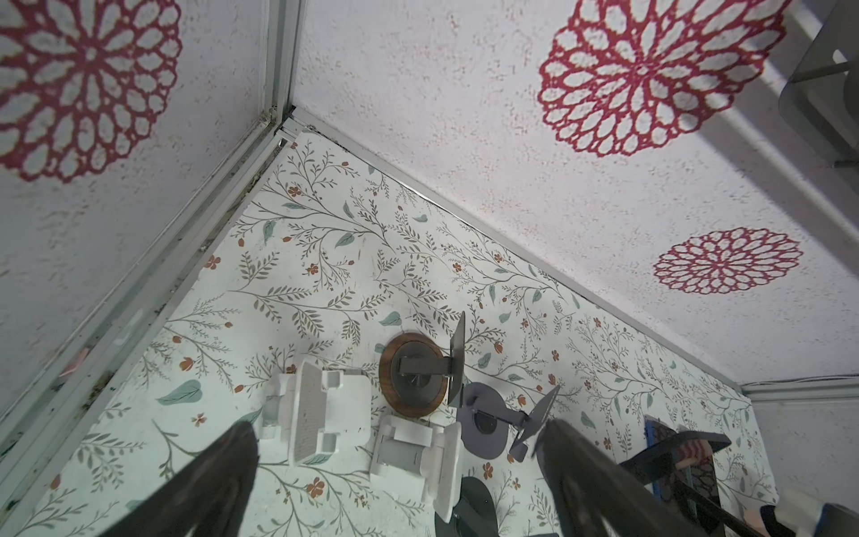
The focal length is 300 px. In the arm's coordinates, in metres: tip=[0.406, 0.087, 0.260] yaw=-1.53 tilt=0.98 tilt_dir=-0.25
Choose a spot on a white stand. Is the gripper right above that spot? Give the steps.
White stand: at (416, 453)
Spot straight below the gripper: (302, 429)
Offset right in the picture ~ 0.092 m
Offset up in the picture ~ -0.019 m
Picture right, in the arm's axes = (cos(yaw), sin(yaw)) = (cos(-1.53), sin(-1.53)) = (0.041, -0.999)
Picture up, in the arm's axes = (-sin(yaw), cos(yaw)) = (0.999, 0.041)
Move = offset right * picture right + offset up * picture up = 0.092 * (0.041, -0.999) + (-0.019) * (0.999, 0.041) = (-0.015, -0.093) m
Goal = tip + move = (0.406, 0.087) + (-0.015, -0.093) = (0.391, -0.006) m
Distance to move = sqrt((-0.015)**2 + (-0.093)**2) = 0.094 m
Lined up (within 0.02 m)? 0.094 >= 0.02, so no
